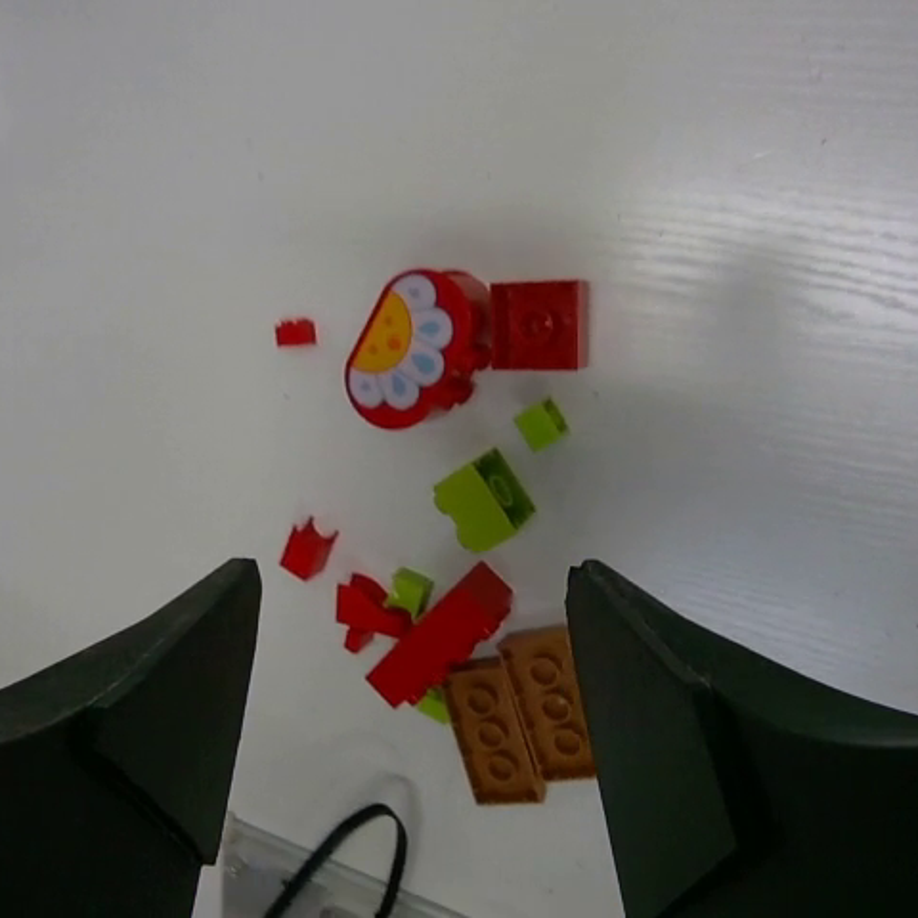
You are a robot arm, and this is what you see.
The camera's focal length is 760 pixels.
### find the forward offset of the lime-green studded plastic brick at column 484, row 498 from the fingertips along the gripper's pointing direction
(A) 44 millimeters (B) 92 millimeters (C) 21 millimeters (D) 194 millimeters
B

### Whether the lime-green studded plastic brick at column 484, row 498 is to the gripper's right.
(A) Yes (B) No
A

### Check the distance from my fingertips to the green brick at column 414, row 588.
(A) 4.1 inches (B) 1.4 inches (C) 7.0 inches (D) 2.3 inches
C

